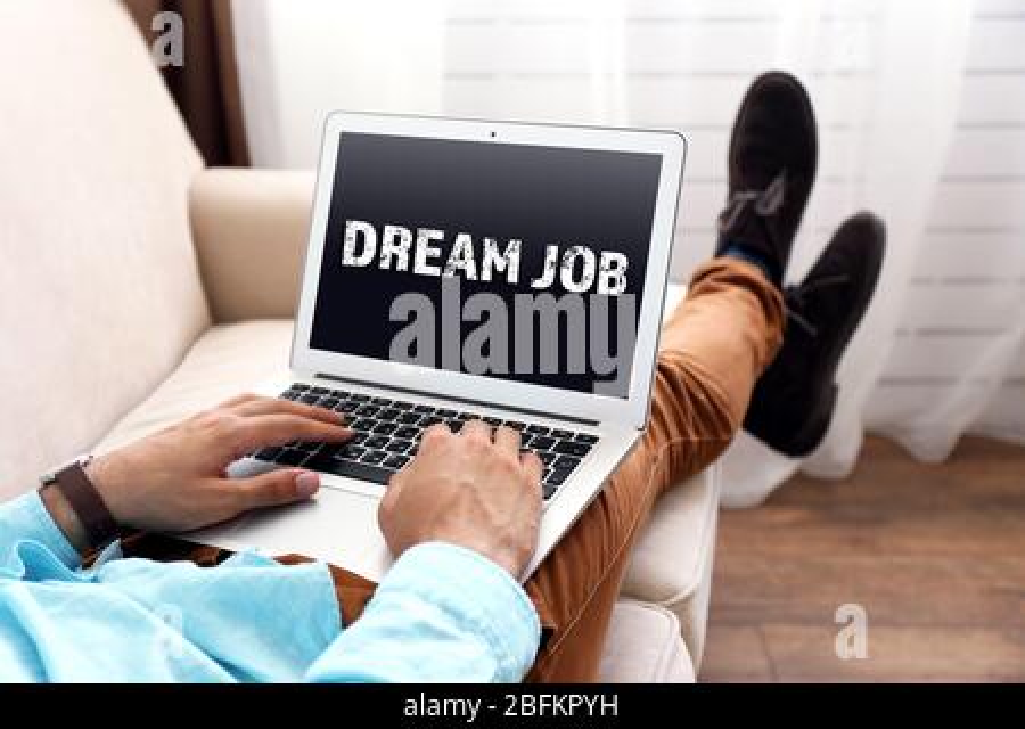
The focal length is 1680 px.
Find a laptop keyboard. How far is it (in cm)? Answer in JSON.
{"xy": [404, 433], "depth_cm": 135.9}
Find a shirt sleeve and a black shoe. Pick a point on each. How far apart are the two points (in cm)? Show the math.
Shirt sleeve: at (438, 625), depth ≈ 110.0 cm
Black shoe: at (816, 340), depth ≈ 178.4 cm
Gap in the image plane ≈ 42.1 cm
Depth gap = 178.4 - 110.0 = 68.4 cm
Total distance = √(gap in the image plane² + depth gap²) = √(42.1² + 68.4²) = 80.3 cm
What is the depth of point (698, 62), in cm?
202.1
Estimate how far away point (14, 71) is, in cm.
162.1
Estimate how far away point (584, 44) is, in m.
2.00
